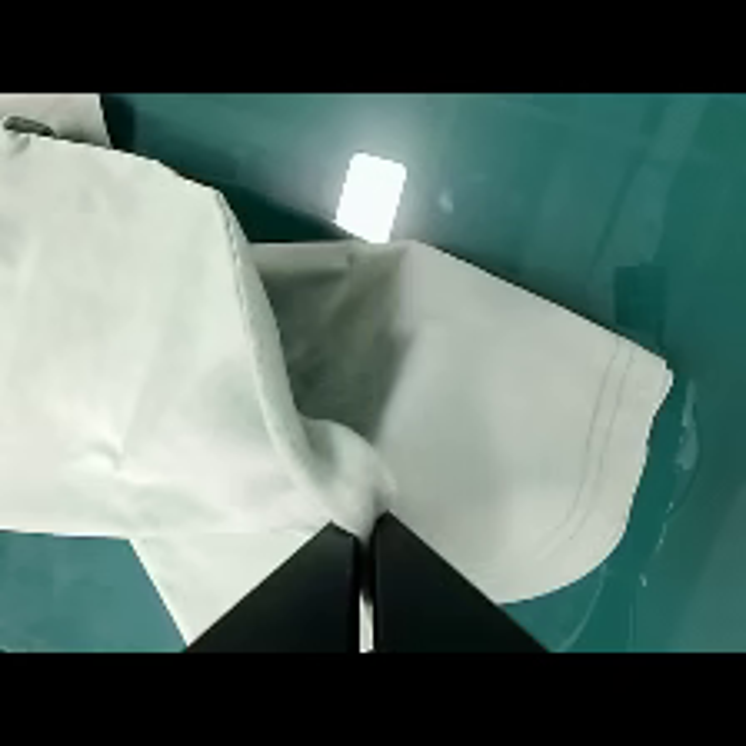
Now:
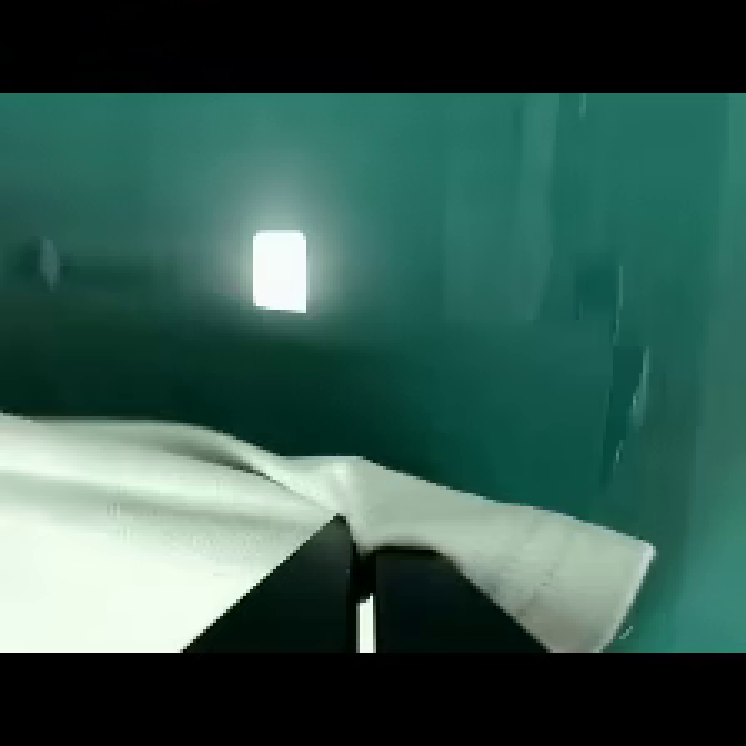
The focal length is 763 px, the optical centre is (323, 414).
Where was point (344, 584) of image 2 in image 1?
on the gripper
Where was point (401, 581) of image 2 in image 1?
on the gripper
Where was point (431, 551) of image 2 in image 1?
on the gripper
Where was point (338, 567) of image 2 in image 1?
on the gripper
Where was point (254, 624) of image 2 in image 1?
on the gripper
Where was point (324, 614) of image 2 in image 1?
on the gripper
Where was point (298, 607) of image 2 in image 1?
on the gripper
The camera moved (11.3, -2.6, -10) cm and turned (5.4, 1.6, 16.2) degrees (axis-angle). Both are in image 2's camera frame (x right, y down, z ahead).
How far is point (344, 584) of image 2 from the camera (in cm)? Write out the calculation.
In image 1: it moves with the camera, so can't triangulate
Depth by eye: about 12.7 cm
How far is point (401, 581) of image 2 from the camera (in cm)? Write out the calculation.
In image 1: it moves with the camera, so can't triangulate
Depth by eye: about 13.4 cm
